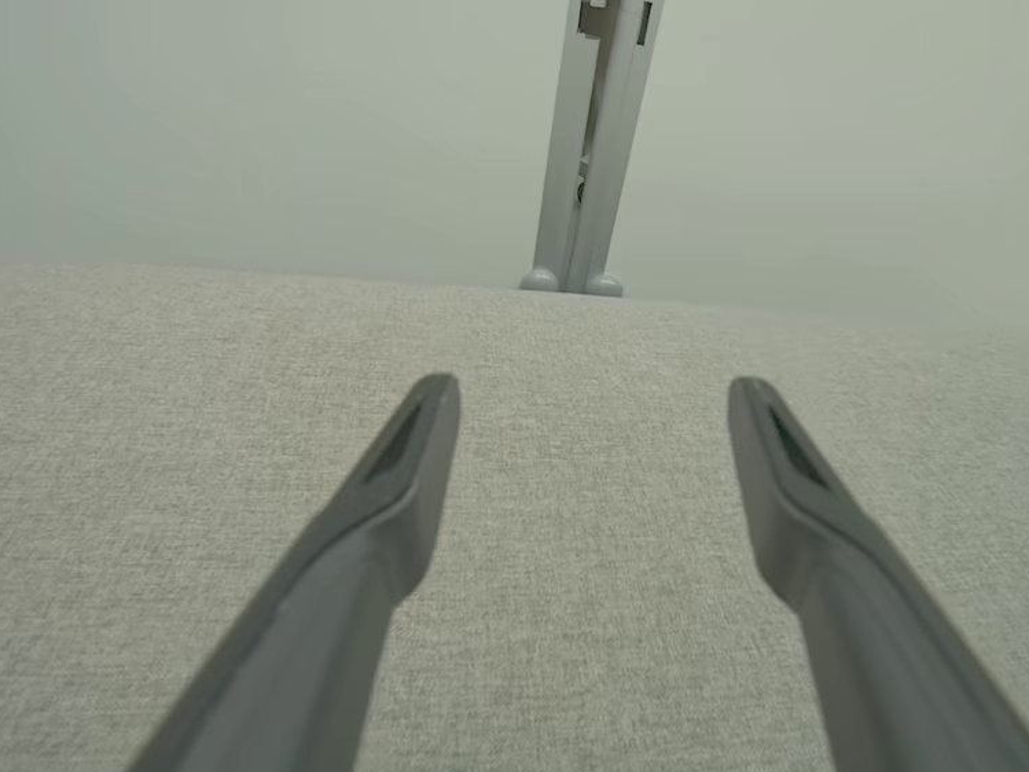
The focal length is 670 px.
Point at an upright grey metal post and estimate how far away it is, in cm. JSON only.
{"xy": [601, 95], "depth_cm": 62.2}
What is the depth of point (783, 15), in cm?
60.3
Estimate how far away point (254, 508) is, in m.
0.20
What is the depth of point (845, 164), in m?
0.69
